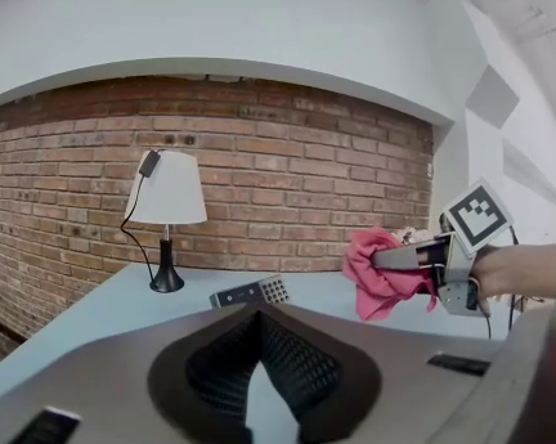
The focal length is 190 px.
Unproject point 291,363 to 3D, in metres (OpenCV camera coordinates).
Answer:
(0.008, 0.062, 0.077)

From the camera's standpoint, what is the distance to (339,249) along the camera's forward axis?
74.5 cm

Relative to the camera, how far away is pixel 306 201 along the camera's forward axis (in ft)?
2.266

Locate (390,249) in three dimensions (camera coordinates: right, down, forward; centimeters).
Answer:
(16.5, 4.0, 27.1)

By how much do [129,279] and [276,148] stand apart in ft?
2.075

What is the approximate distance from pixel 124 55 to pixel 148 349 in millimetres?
759

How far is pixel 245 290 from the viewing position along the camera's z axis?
35.0cm

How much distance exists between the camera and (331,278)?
698 millimetres

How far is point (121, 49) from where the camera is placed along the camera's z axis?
13.79 inches

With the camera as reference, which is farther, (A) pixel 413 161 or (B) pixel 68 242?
(A) pixel 413 161

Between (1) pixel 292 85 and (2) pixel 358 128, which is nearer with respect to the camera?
(1) pixel 292 85

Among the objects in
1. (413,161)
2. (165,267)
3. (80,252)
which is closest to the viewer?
(165,267)

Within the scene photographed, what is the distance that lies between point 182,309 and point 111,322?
0.161 metres

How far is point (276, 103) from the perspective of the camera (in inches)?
24.28

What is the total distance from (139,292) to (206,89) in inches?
26.86

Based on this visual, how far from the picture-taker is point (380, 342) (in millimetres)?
65

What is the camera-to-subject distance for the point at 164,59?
0.405 metres

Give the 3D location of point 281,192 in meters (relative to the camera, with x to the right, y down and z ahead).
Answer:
(0.012, -0.102, 0.666)

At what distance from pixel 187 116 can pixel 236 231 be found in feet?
1.424

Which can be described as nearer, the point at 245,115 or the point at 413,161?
the point at 245,115

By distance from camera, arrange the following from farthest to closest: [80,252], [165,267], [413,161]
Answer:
1. [413,161]
2. [80,252]
3. [165,267]

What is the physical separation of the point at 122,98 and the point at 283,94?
23.51 inches

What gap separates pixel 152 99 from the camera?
51.6 centimetres
